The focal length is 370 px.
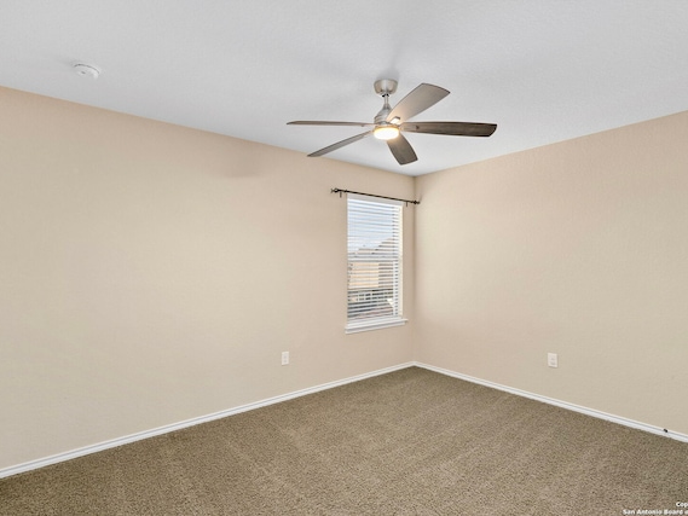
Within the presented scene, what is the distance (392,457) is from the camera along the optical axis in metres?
2.53

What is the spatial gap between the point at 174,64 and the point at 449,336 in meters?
3.78

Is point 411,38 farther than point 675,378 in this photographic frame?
No

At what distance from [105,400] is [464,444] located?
2.63 metres

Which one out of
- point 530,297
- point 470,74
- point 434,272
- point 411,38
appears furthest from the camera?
point 434,272

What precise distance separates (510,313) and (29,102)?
434 centimetres

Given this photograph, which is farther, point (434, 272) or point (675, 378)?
point (434, 272)

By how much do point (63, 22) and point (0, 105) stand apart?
1046 mm

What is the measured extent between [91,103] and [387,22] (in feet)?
6.95

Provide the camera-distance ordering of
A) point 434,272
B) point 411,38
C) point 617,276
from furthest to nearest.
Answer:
point 434,272
point 617,276
point 411,38

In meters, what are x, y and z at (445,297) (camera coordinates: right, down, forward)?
(1.22, 0.48, 4.43)

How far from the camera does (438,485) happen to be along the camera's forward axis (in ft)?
7.31

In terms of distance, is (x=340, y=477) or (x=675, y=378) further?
(x=675, y=378)

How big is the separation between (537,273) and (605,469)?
5.71 ft

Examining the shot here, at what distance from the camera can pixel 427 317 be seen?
4630mm

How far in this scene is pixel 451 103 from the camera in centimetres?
258

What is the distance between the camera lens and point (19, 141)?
234 cm

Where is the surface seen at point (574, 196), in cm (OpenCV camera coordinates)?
(208, -56, 334)

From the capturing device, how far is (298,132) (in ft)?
10.2

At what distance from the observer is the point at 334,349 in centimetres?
397

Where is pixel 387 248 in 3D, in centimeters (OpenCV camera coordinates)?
(54, -12, 456)

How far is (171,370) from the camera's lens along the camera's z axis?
9.58 ft

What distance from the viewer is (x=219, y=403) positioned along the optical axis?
316cm
